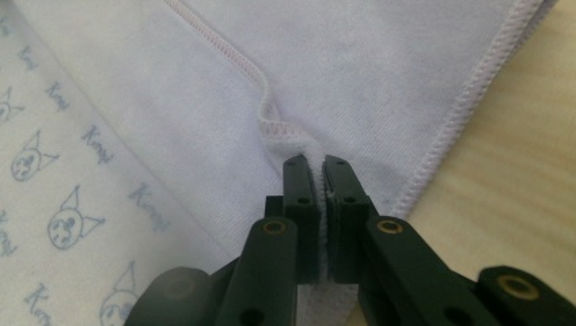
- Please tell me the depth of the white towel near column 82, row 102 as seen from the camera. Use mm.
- 180 mm
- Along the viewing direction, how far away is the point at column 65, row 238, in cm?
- 14.7 cm
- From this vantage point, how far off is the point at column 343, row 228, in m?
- 0.077 m
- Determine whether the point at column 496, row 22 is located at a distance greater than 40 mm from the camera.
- yes
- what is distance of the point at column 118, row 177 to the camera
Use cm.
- 15.3 cm
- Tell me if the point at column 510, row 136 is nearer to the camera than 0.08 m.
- no
